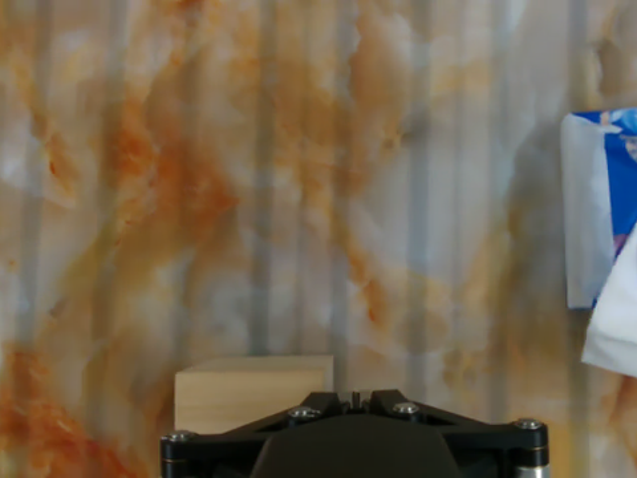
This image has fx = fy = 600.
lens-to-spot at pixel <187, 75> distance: 32 cm.
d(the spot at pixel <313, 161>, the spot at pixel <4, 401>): 20 cm.
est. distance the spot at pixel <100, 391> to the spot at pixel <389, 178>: 18 cm.
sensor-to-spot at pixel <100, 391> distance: 31 cm.
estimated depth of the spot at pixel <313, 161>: 31 cm.
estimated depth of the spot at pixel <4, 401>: 32 cm.
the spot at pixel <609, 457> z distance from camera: 28 cm.
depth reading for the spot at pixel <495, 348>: 29 cm.
